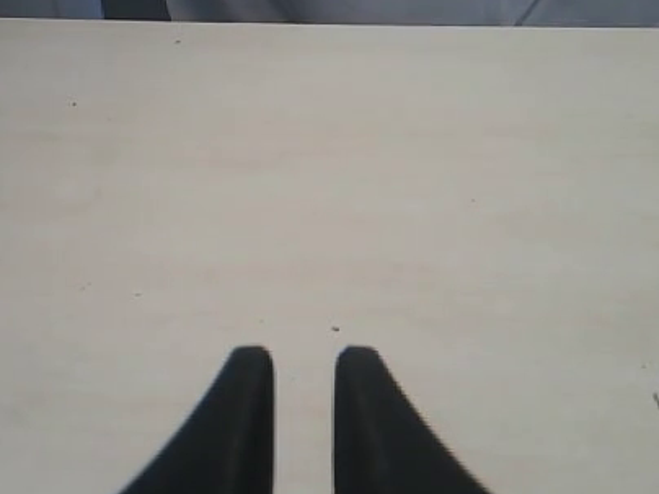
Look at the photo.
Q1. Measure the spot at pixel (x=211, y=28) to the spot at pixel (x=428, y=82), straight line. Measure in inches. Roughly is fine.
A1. 8 inches

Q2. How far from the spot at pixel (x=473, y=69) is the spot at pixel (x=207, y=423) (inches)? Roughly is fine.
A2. 21 inches

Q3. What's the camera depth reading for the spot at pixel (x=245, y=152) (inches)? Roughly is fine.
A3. 20 inches

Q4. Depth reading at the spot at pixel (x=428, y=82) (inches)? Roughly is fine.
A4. 23 inches

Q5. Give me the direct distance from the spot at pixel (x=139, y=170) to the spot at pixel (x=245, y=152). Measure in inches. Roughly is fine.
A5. 3 inches

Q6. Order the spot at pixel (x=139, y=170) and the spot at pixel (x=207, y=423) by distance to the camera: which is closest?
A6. The spot at pixel (x=207, y=423)

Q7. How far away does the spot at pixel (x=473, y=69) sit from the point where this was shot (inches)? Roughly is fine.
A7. 24 inches

